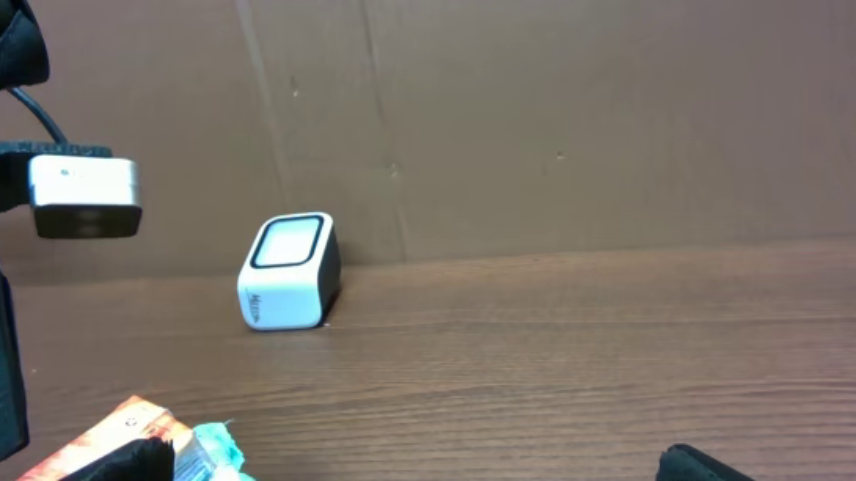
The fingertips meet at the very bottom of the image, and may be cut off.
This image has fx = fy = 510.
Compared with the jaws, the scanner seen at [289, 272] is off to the left.
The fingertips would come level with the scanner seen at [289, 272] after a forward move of 15.8 in.
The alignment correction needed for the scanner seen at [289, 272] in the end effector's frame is 5.1 in left and 5.4 in down.
